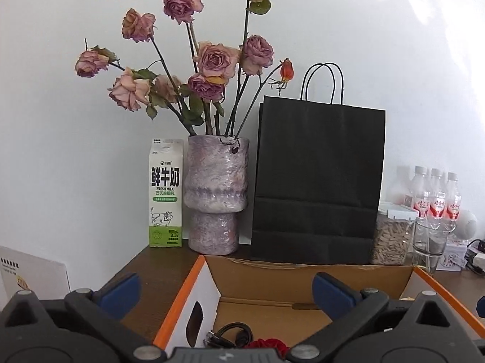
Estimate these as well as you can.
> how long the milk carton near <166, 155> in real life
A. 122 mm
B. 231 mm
B
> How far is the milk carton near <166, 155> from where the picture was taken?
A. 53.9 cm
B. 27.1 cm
A
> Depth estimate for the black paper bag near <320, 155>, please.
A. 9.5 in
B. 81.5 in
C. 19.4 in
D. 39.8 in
C
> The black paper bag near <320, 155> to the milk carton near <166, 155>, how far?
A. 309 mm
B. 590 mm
A
